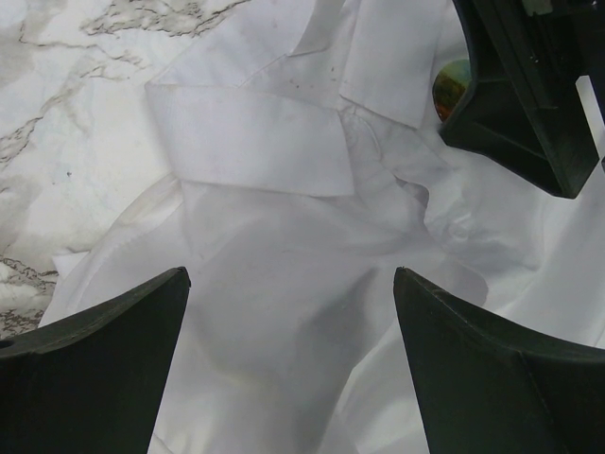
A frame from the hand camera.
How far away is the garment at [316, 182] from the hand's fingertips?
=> 68 mm
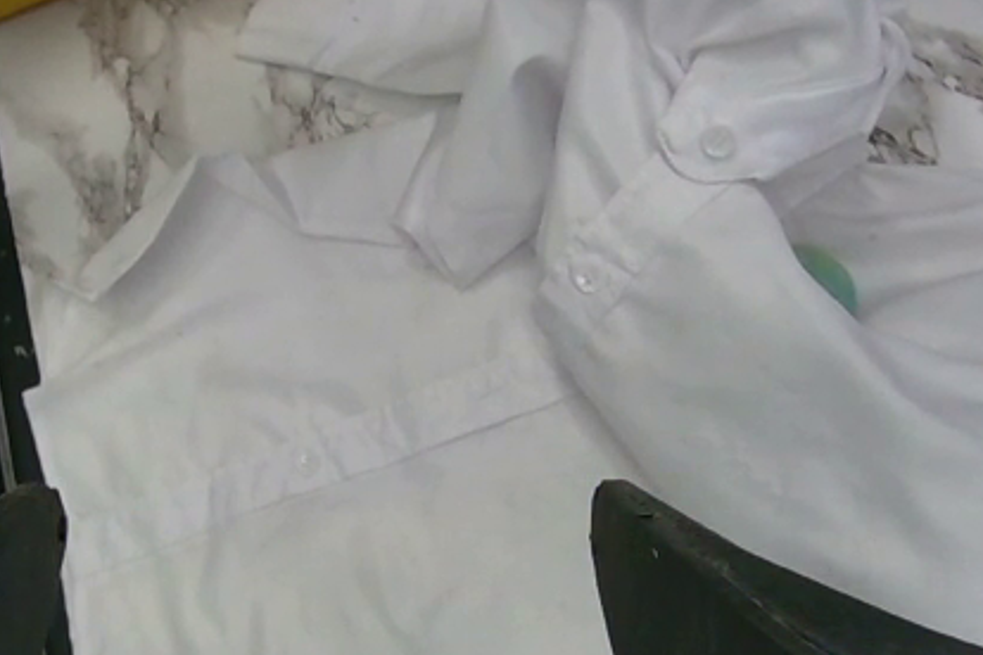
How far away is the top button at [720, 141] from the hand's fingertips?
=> 233 mm
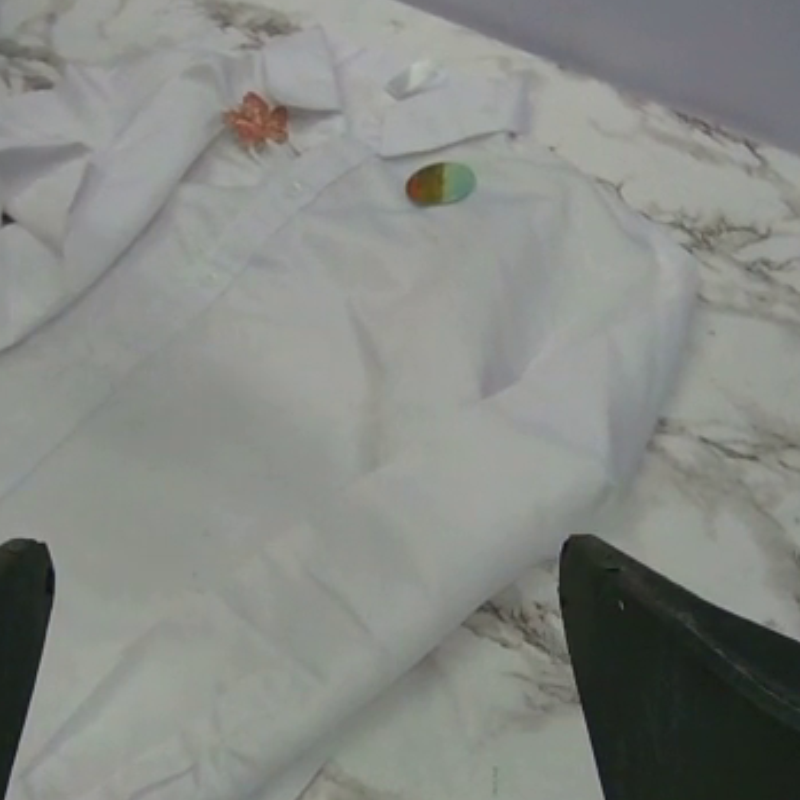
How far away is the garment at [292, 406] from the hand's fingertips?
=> 352 mm
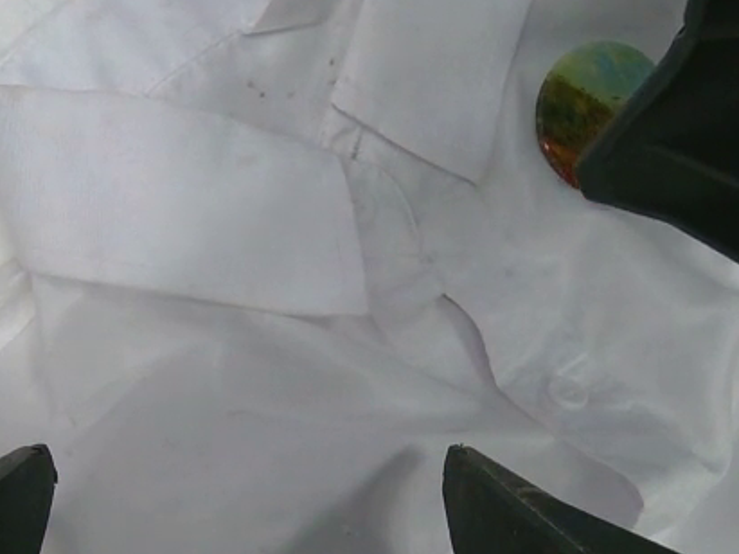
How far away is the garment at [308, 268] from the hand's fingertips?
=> 63 mm
